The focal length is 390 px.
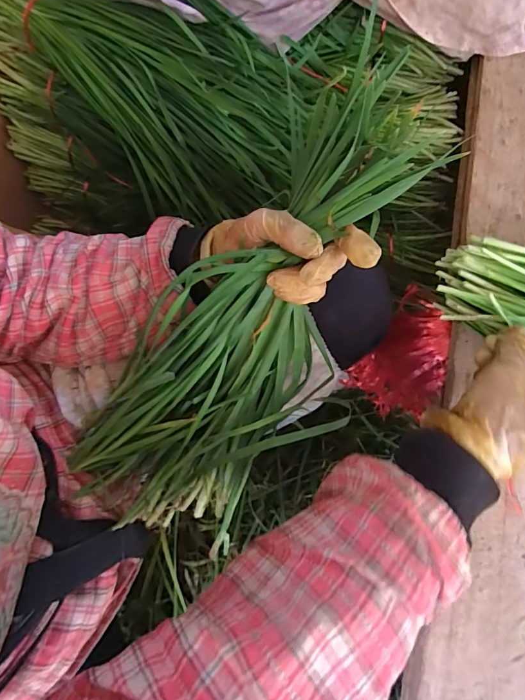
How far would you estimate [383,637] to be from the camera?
0.24 metres

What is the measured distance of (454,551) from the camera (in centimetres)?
24.4

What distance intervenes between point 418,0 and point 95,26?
380 mm

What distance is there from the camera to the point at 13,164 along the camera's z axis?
0.60 m

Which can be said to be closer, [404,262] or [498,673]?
[498,673]

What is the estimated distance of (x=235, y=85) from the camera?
0.42 meters

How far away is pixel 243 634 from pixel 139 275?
0.798 feet

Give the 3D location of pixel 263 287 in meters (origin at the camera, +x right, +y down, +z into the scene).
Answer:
(0.001, -0.053, 0.289)

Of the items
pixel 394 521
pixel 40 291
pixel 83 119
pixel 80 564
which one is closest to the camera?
pixel 394 521

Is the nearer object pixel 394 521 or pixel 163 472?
pixel 394 521

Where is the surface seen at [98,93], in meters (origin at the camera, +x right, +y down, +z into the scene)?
(-0.209, -0.331, 0.445)

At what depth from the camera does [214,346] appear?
1.003 ft

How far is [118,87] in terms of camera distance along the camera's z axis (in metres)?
0.43

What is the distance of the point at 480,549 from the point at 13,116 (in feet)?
2.54

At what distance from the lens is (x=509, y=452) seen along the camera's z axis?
0.26m

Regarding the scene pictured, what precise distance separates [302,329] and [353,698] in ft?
0.67

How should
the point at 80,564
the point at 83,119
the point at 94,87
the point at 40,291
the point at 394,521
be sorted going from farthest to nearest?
the point at 83,119 > the point at 94,87 > the point at 80,564 > the point at 40,291 > the point at 394,521

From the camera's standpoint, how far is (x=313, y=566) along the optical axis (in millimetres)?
263

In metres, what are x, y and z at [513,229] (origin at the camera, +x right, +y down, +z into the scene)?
(0.256, -0.129, 0.371)

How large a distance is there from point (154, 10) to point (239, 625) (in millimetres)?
565

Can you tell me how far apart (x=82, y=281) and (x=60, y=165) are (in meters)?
0.40

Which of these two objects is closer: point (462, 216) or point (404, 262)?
point (462, 216)

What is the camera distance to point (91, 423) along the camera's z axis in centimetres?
37.2
